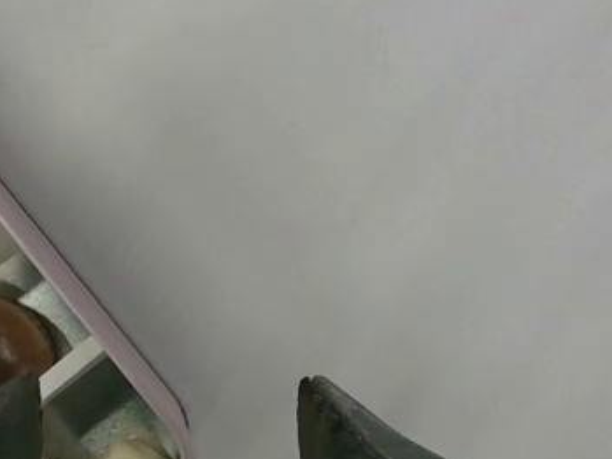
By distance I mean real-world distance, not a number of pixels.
[INFO] measured distance the point at (x=172, y=176) to the point at (x=197, y=69): 3.6 cm
[INFO] real distance the point at (x=563, y=444) to the point at (x=246, y=365): 11.0 cm
[INFO] the point at (x=563, y=444) observed depth: 26.5 cm
[INFO] the point at (x=197, y=69) range from camera: 25.3 cm
[INFO] the point at (x=172, y=176) camera range: 24.8 cm
[INFO] distance camera to the point at (x=246, y=365): 24.7 cm
